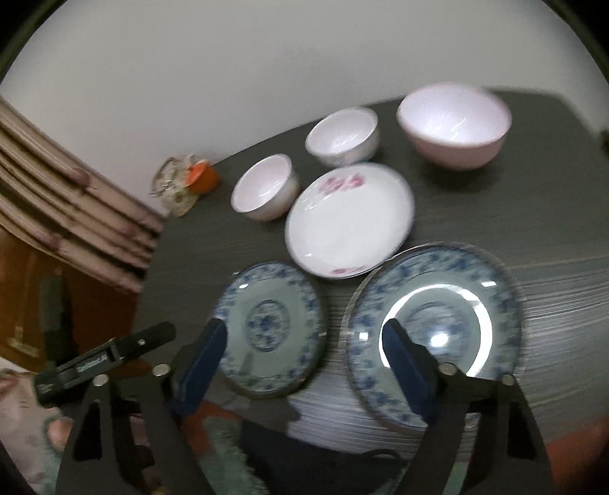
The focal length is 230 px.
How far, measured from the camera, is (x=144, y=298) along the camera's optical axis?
54.3 cm

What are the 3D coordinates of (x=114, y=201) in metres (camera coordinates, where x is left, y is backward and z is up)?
(0.868, -0.796, 0.257)

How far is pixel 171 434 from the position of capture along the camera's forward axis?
1.73 inches

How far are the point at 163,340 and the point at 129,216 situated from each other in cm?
101.5

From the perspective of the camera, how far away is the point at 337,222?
313 millimetres

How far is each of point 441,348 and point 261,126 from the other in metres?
0.58

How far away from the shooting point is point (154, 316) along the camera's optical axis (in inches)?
18.73

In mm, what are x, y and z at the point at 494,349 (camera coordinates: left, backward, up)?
(-180, -154, -87)

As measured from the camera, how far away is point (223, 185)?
21.65 inches

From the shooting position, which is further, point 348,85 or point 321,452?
point 348,85

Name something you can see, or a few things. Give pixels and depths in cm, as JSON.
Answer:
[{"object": "white bowl", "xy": [264, 186], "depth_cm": 40.1}, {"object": "small printed bowl", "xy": [342, 135], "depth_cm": 35.2}, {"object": "pink bowl", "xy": [455, 123], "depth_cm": 24.9}]

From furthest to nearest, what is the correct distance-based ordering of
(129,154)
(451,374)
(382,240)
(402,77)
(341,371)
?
(129,154), (402,77), (382,240), (341,371), (451,374)

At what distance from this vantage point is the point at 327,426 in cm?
21.0

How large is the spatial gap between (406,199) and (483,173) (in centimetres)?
13.1

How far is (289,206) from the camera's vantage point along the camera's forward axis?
0.35m

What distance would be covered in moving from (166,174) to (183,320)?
408 millimetres

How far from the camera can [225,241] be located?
1.436 feet

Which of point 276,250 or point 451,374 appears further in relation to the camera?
point 276,250
